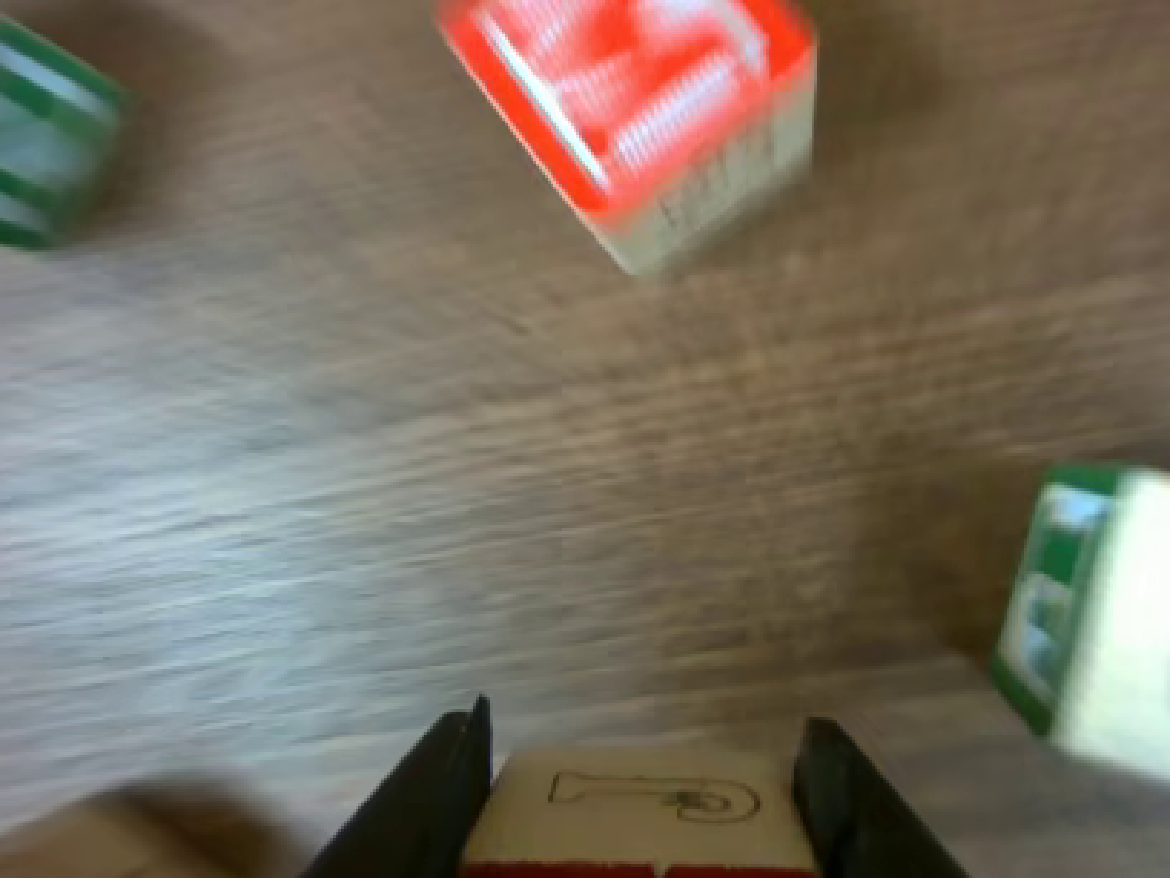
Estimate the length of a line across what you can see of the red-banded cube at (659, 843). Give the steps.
Real size: about 2.7 cm
Opposite edges: (465, 843), (810, 843)
Size in the image = 810 - 465 = 345 px
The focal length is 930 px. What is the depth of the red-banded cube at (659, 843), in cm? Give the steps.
Distance from the camera = focal length * real size / size in the image = 930 * 2.7 / 345 = 7.3 cm
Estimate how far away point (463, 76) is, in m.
0.134
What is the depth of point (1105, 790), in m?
0.118
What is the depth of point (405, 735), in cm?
13.1
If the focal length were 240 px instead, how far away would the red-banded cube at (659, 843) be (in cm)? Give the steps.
Distance from the camera = focal length * real size / size in the image = 240 * 2.7 / 345 = 1.9 cm
